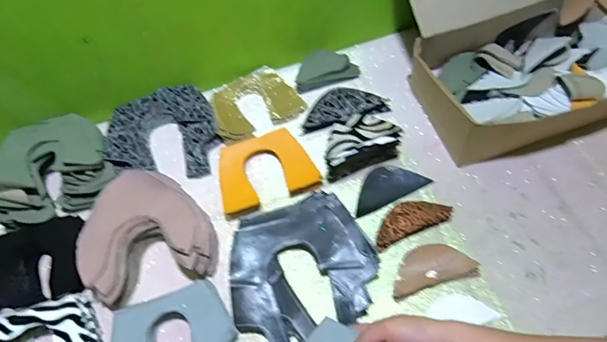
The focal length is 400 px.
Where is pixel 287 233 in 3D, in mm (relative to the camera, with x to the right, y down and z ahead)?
(-23, 89, 565)

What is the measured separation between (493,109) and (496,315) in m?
0.30

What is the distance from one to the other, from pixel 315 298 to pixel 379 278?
0.09 m

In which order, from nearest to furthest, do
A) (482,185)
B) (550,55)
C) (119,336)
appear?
(119,336) → (482,185) → (550,55)

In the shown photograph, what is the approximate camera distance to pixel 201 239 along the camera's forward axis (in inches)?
21.61

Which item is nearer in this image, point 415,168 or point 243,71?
point 415,168

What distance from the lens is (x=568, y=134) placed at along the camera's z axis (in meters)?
0.61

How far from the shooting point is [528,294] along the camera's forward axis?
52.1 centimetres

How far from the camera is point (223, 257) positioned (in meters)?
0.60

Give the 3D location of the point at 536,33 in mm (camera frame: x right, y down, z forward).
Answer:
(419, -246, 710)

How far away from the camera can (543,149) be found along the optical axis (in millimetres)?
634

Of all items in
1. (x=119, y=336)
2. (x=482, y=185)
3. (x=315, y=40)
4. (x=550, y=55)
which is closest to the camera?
(x=119, y=336)

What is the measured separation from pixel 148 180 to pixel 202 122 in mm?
145

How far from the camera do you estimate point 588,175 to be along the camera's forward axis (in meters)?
0.59

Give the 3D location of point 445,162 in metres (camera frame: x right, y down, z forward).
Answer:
(0.224, -0.014, 0.624)

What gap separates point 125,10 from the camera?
0.59 meters

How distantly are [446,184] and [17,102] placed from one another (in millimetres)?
713

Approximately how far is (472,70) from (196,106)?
1.595ft

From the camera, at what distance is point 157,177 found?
604 millimetres

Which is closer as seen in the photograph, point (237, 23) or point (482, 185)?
point (482, 185)

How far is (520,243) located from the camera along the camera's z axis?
55.2 centimetres

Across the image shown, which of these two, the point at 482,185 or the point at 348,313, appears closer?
the point at 348,313

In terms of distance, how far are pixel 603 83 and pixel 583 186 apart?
172 mm
